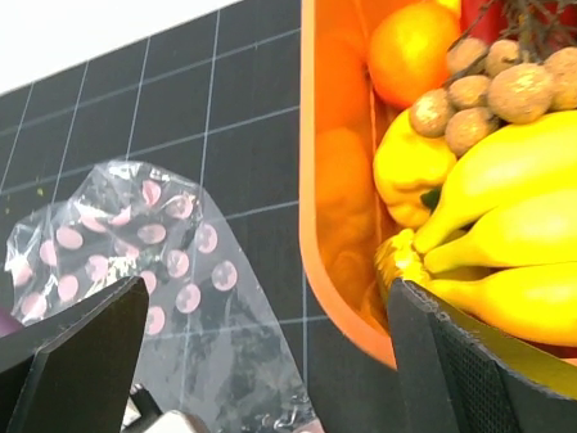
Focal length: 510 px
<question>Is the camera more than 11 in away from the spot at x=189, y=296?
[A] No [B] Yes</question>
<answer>[B] Yes</answer>
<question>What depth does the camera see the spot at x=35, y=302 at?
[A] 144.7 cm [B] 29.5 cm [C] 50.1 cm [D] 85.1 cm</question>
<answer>[C] 50.1 cm</answer>
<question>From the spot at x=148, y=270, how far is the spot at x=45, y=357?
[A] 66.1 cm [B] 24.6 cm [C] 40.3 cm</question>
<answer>[C] 40.3 cm</answer>
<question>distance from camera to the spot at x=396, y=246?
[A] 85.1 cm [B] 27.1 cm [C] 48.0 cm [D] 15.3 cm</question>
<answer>[B] 27.1 cm</answer>
